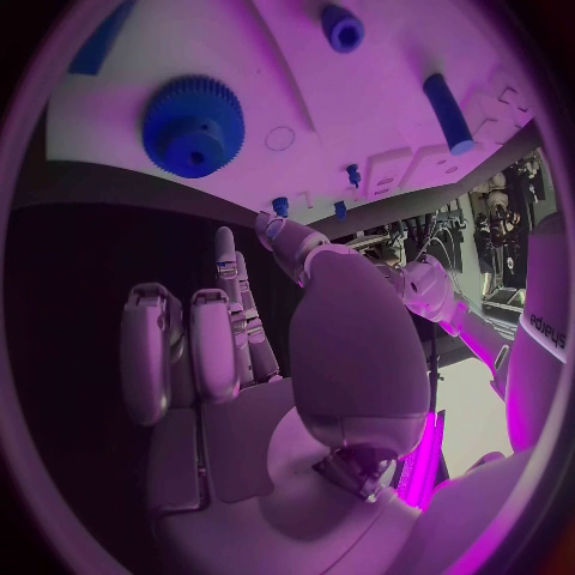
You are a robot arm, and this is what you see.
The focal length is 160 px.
Operator: At what distance from the camera does the gear seen at (x=192, y=126) appear? Roughly is fine.
Robot: approximately 6 cm
Operator: the depth at the surface at (x=361, y=135)? Roughly is fine.
Robot: approximately 11 cm
Operator: Camera distance of the surface at (x=303, y=204)? Roughly is fine.
Robot: approximately 24 cm
Operator: what is distance between the surface at (x=303, y=204) and the gear seen at (x=192, y=126)
Roughly is fine.
Robot: approximately 20 cm
